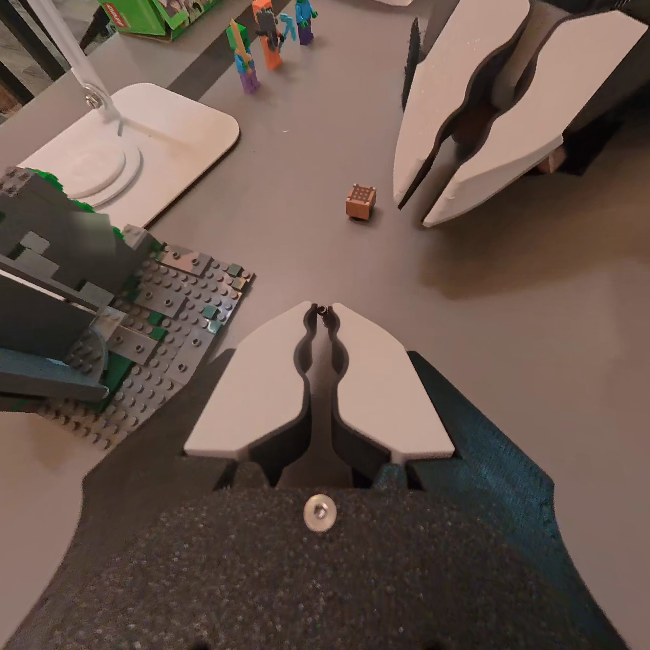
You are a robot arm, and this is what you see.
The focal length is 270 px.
<question>distance camera point (136, 458)</question>
<answer>6.1 cm</answer>
<question>Which is nearer to us in this shot, point (635, 47) or point (616, 345)?</question>
<answer>point (635, 47)</answer>
<question>Checking: how far is point (136, 458) from point (635, 47)?</question>
<answer>20.2 cm</answer>
<question>Can you tell how far point (642, 489) is from the camera?</question>
<answer>11.9 cm</answer>
<question>Point (465, 257) — depth?</question>
<answer>17.0 cm</answer>
<question>Taking depth into account, what's the distance between point (316, 25) and point (616, 345)?</question>
<answer>39.3 cm</answer>
<question>What's the depth of point (316, 25) in this frame?</question>
<answer>28.8 cm</answer>
